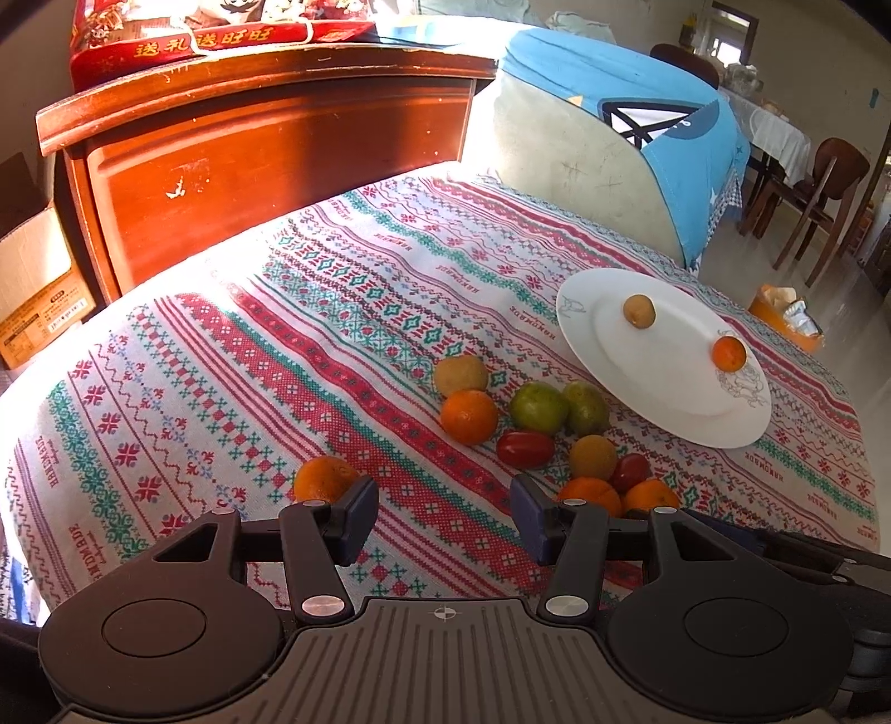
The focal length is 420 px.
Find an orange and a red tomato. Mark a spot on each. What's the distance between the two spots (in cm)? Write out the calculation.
Orange: pixel (468, 416), depth ≈ 20.5 cm
Red tomato: pixel (527, 448), depth ≈ 20.5 cm
Difference in the image plane ≈ 3.4 cm
Depth difference = 20.5 - 20.5 = 0.0 cm
Distance = √(difference in the image plane² + depth difference²) = √(3.4² + 0.0²) = 3.4 cm
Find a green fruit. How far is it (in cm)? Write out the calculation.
Pixel: (539, 408)
Edge pixels: (510, 401), (568, 413)
Size in the image = √((568 - 510)² + (413 - 401)²) = 59 px
Actual size ≈ 3.2 cm
Depth = focal length × actual size / size in the image = 420 × 3.2 / 59 = 22.8 cm
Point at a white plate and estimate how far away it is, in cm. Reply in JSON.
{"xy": [660, 370], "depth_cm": 28.1}
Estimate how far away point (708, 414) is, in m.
0.254
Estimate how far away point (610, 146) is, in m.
0.384
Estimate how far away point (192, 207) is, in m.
0.252
